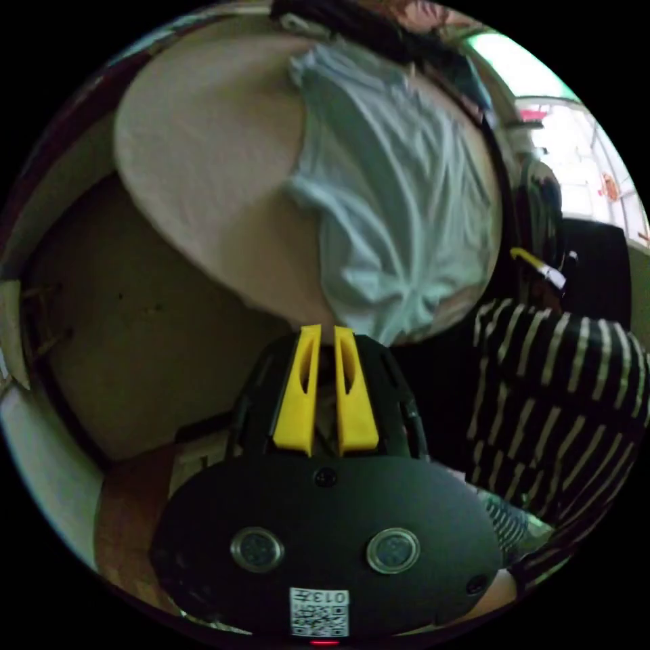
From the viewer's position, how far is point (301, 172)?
0.131 metres

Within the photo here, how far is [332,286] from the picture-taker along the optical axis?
167 mm

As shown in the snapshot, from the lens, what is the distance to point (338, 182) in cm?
14.3

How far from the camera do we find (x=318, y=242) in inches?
6.07

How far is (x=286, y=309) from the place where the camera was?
16.4cm

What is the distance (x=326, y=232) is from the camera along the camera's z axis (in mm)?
149
